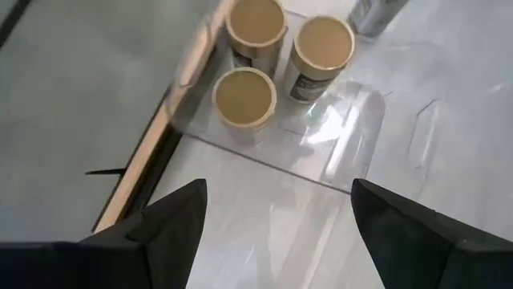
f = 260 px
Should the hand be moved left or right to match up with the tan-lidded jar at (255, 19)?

left

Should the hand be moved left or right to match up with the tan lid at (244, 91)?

left

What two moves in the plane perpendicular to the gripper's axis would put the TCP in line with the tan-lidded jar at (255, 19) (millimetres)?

left 13 millimetres, then up 85 millimetres

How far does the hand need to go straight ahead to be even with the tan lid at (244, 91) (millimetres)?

around 137 millimetres

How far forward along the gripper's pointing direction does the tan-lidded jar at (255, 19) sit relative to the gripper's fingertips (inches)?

around 6.9 inches

